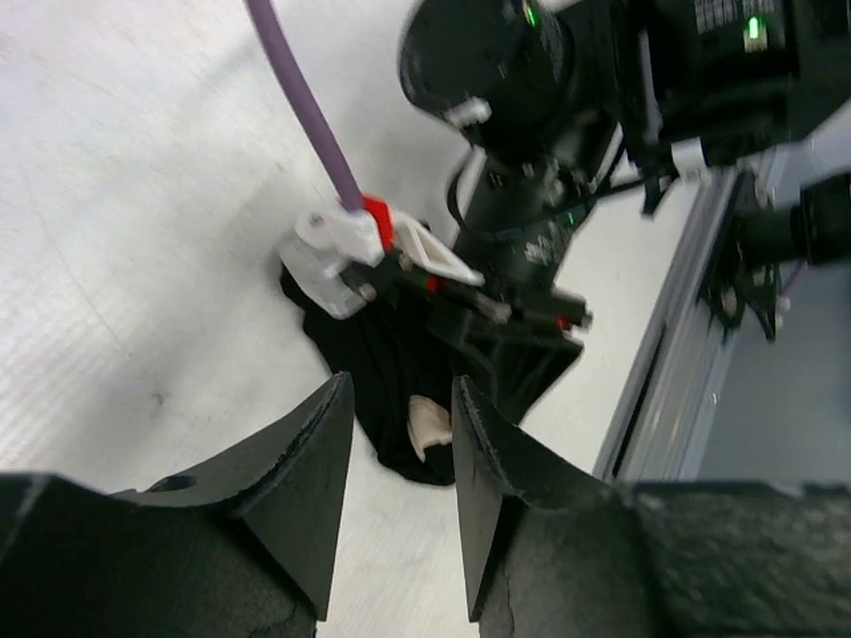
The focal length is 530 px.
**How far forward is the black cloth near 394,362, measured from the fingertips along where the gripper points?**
roughly 91 mm

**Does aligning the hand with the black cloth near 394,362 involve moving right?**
no

